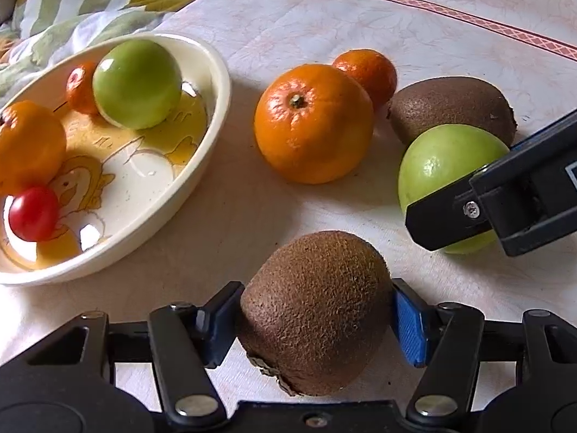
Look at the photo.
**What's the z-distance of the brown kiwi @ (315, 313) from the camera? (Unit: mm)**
Somewhere near 119 mm.

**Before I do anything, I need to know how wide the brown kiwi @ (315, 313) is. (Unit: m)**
roughly 0.048 m

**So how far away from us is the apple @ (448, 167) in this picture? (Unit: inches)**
Looks like 6.0 in.

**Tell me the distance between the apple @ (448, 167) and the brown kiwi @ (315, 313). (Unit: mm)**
They're about 76 mm apart.

